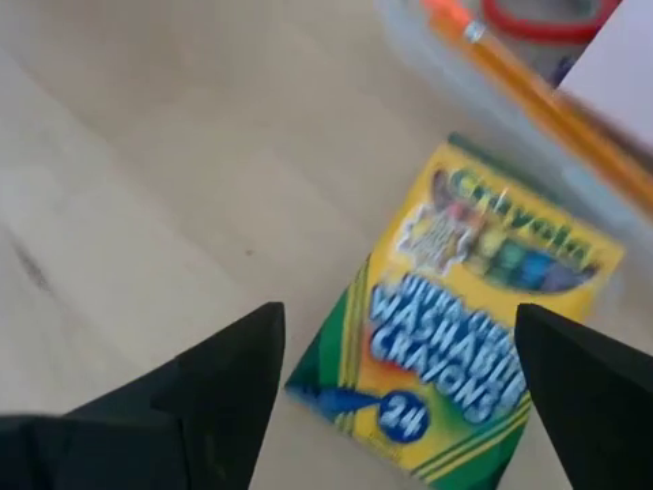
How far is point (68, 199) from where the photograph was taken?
191 millimetres

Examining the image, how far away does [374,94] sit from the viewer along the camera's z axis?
7.46 inches

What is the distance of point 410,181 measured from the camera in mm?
181

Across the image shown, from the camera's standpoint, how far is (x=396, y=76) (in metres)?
0.190

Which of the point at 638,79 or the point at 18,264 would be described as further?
the point at 18,264

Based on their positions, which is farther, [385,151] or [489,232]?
[385,151]

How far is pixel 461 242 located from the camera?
0.148 meters

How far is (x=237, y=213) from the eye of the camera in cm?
18.5

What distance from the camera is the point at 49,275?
18.5 cm

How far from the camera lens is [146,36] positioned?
0.668 ft

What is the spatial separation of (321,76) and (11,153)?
134 millimetres

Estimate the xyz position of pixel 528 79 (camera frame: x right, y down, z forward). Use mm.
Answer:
(83, -68, 173)

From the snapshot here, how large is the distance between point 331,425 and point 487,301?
0.243 ft

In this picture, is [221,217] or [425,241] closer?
[425,241]

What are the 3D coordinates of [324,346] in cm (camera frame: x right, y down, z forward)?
(0.0, 3.3, 14.5)

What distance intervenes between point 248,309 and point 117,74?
0.391ft

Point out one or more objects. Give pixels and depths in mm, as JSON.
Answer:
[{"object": "green-and-yellow crayon box", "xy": [463, 340], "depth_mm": 140}]

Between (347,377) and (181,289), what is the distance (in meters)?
0.079
